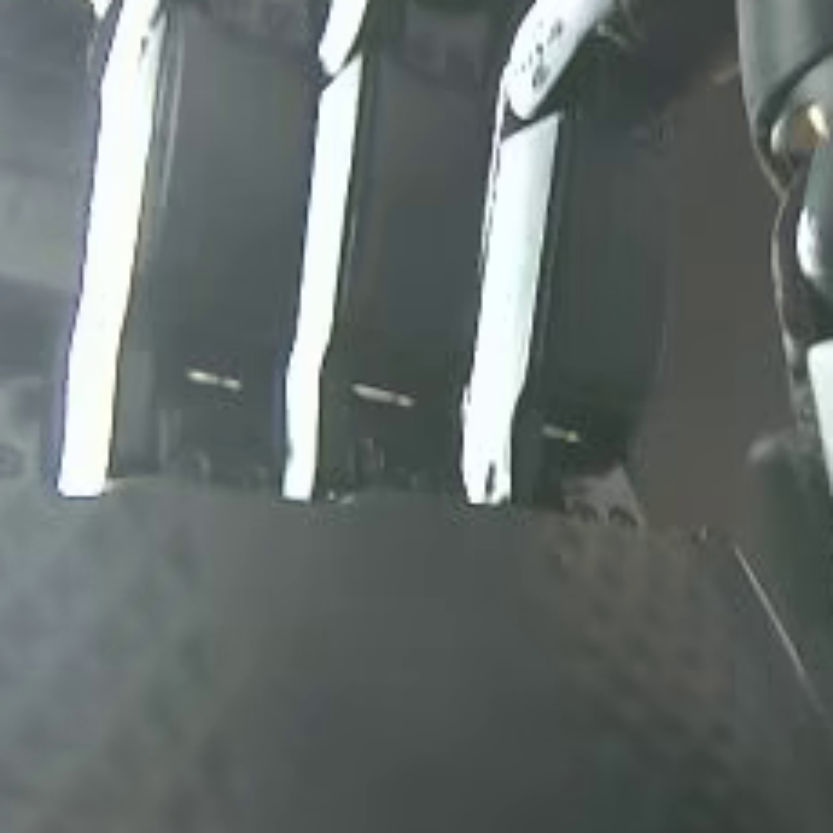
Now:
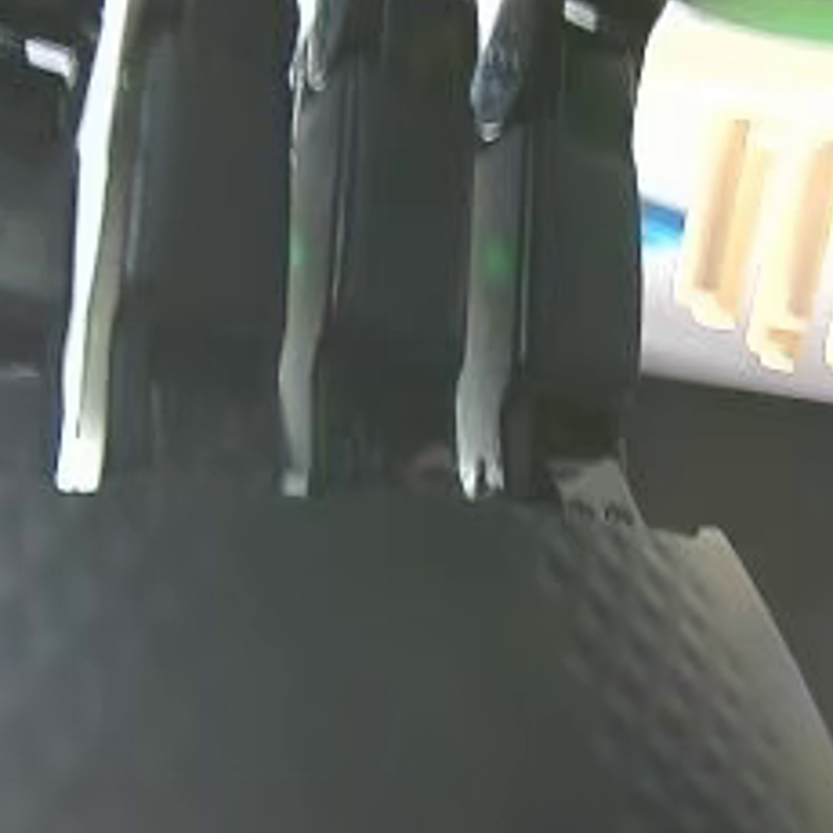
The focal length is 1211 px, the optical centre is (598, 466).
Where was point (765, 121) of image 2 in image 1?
out of view
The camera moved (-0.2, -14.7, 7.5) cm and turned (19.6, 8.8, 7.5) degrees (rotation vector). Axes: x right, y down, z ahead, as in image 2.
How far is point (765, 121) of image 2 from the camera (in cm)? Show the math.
Same point in image 1: out of view, so can't triangulate
Depth ≈ 25.7 cm
